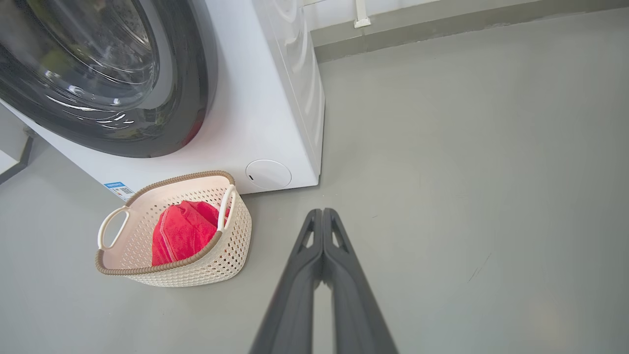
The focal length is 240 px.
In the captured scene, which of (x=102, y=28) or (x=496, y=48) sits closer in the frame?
(x=102, y=28)

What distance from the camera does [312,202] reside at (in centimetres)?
55.7

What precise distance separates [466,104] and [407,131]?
18.8 centimetres

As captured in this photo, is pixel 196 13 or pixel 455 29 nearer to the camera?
pixel 196 13

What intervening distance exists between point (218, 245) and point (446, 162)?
501 mm

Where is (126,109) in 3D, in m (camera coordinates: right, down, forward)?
(-0.342, -0.127, 0.430)

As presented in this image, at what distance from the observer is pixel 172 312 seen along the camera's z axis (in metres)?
0.46

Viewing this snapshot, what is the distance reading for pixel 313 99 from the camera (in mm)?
611

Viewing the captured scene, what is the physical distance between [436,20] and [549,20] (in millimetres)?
425

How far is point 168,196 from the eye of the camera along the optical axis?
0.57m

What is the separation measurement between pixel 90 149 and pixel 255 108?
411mm

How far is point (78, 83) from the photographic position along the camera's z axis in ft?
1.39

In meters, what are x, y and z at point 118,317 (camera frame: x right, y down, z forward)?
(-0.409, 0.293, 0.486)

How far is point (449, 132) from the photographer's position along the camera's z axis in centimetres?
59.4

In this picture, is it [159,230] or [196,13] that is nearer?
[196,13]

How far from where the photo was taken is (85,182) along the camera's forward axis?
36.01 inches

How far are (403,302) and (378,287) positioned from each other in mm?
42

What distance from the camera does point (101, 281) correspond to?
56.8 centimetres

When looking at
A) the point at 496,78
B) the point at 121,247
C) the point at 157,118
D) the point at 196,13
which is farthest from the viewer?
the point at 496,78

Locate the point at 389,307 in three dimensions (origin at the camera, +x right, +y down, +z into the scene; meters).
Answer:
(0.120, 0.202, 0.371)

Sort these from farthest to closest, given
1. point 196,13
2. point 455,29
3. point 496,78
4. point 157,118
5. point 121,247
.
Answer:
point 455,29, point 496,78, point 121,247, point 157,118, point 196,13

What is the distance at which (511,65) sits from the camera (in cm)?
72.3

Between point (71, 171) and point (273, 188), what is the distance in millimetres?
1065
